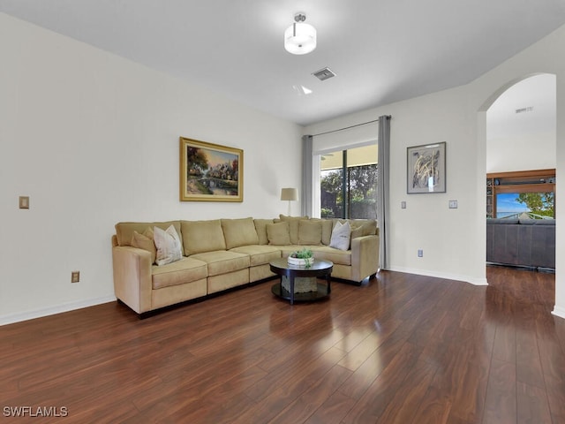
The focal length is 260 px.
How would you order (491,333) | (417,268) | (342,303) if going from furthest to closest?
(417,268) > (342,303) > (491,333)

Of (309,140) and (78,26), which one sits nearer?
(78,26)

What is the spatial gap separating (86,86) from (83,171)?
3.06 feet

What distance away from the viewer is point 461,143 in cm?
384

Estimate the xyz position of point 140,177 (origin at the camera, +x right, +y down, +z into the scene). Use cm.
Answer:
(-177, -44, 328)

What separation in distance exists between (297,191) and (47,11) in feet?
12.6

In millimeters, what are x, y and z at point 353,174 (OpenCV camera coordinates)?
(1464, -773, 5406)

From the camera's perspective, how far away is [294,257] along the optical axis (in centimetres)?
318

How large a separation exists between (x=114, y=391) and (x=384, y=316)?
7.39 ft

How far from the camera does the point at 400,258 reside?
4.43 metres

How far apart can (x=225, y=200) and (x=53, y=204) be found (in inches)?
83.3

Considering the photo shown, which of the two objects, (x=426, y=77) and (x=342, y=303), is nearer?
(x=342, y=303)

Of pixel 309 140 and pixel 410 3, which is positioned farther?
pixel 309 140

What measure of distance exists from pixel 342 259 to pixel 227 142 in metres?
2.56

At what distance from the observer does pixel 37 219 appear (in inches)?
101

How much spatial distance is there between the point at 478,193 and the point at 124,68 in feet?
16.0

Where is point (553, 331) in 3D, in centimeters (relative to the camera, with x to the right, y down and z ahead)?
(233, 103, 225)

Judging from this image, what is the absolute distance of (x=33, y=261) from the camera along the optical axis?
2.54 m

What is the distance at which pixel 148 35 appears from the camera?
269 cm

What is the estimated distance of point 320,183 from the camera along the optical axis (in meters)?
5.84

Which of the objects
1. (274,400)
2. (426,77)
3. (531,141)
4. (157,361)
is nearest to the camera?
(274,400)

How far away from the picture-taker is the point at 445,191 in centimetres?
398

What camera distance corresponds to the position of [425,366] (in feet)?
5.82
